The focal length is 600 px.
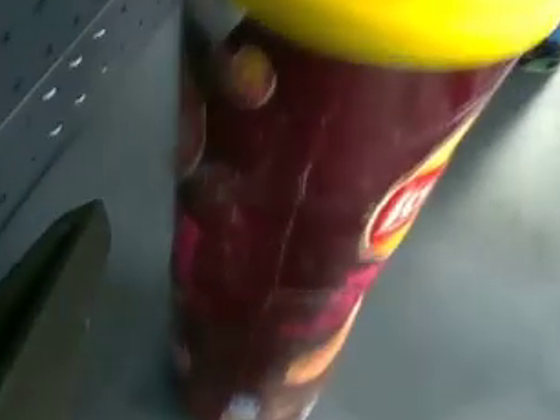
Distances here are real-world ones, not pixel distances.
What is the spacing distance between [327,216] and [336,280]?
0.025 metres

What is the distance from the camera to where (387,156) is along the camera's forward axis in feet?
0.333

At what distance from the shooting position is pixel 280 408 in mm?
202

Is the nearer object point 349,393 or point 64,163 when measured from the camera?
point 349,393

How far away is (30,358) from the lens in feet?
0.294

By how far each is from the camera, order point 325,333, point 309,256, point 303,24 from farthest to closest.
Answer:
point 325,333 > point 309,256 > point 303,24

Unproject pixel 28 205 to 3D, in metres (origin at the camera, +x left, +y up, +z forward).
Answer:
(0.121, 0.002, 0.293)

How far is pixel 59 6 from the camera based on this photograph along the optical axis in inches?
10.82

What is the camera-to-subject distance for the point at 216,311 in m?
0.157

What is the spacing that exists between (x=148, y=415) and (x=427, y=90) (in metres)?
0.197

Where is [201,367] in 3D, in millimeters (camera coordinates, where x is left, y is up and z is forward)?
(25, -51, 189)

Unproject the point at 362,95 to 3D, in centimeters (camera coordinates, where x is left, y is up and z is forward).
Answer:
(-1.2, 1.7, 9.1)

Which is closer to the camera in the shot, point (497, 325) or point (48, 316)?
point (48, 316)

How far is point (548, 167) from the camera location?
36.1 centimetres

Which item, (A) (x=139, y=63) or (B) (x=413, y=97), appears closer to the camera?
(B) (x=413, y=97)

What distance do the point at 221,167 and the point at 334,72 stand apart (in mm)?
36

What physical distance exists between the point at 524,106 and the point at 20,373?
37.9cm

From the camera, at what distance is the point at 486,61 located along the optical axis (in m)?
0.088

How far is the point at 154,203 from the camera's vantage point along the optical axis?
30.7cm

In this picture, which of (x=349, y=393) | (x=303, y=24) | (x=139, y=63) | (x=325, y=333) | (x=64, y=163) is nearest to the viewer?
(x=303, y=24)

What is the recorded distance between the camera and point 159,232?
0.971 feet

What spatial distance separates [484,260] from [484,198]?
1.72 inches
